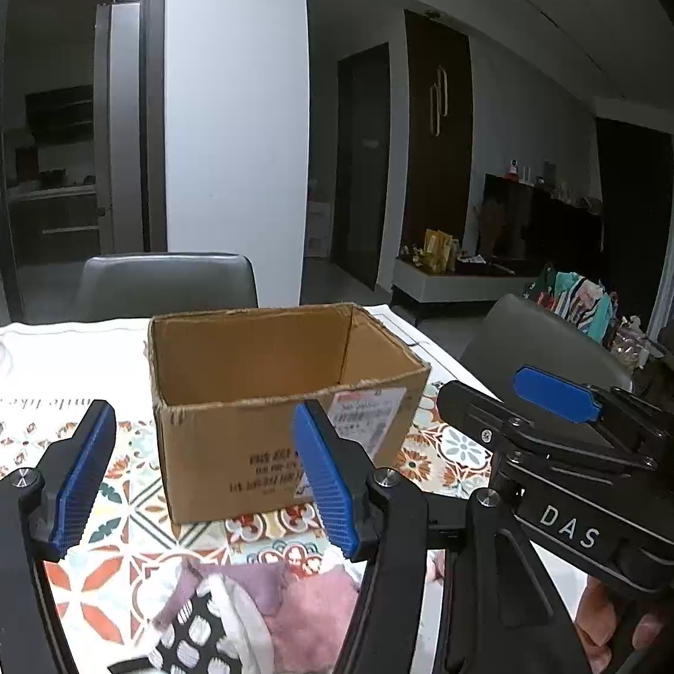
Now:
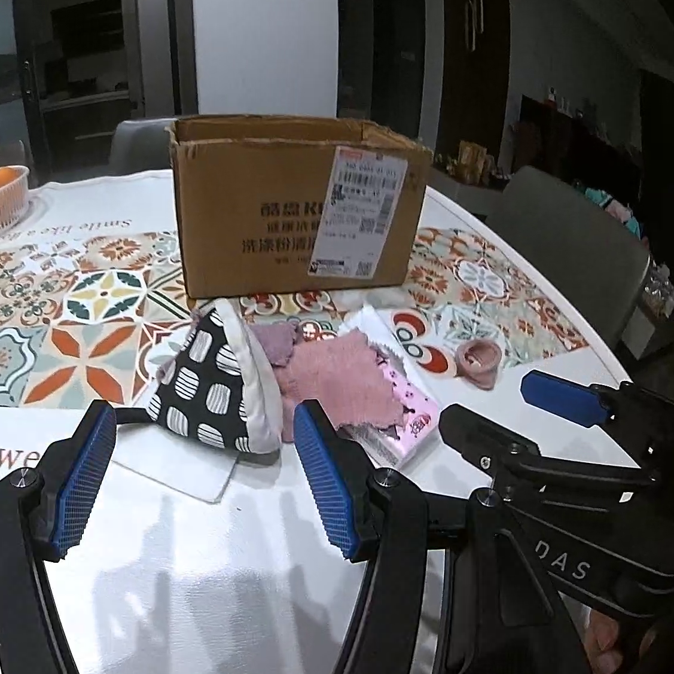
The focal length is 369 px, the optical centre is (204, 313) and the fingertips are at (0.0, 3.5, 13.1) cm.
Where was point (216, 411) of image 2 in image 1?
out of view
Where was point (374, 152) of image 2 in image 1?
[373, 389]
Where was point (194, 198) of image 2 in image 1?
[180, 456]
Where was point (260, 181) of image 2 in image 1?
[251, 436]
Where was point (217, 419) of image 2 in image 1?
out of view
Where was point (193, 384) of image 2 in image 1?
[194, 657]
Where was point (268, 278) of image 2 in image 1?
[254, 505]
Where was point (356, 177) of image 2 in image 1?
[351, 416]
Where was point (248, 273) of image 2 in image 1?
[234, 504]
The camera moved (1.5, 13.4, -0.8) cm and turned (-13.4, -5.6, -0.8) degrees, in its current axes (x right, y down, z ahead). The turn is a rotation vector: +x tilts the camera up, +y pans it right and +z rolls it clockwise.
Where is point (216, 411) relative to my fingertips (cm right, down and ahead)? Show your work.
Match in image 1: out of view, so can't triangulate
Estimated depth ≈ 19.7 cm
Right of the camera ≈ 0.7 cm
Down from the camera ≈ 5.4 cm
Offset = (right, down, depth) − fingertips = (0.7, 5.4, 19.7) − (0.0, 3.5, 13.1) = (0.7, 1.9, 6.6) cm
Between the fingers? no
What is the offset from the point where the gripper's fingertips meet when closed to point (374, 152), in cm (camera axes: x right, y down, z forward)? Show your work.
Match in image 1: (373, 389)
Lens distortion: too large to triangulate
Estimated depth ≈ 26.1 cm
Right of the camera ≈ 14.1 cm
Down from the camera ≈ -13.3 cm
Offset = (right, down, depth) − fingertips = (14.1, -13.3, 26.1) − (0.0, 3.5, 13.1) = (14.1, -16.8, 13.0) cm
Between the fingers? no
